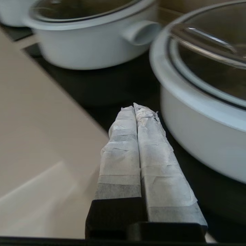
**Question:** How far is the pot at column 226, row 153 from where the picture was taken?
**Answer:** Approx. 0.246 m.

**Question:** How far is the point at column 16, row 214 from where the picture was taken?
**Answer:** Approx. 0.277 m.

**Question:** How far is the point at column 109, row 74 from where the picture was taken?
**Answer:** Approx. 0.491 m.

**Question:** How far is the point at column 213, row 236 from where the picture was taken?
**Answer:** Approx. 0.231 m.

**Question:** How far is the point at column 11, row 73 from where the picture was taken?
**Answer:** Approx. 0.566 m.

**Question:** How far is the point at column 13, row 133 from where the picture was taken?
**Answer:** Approx. 0.395 m.

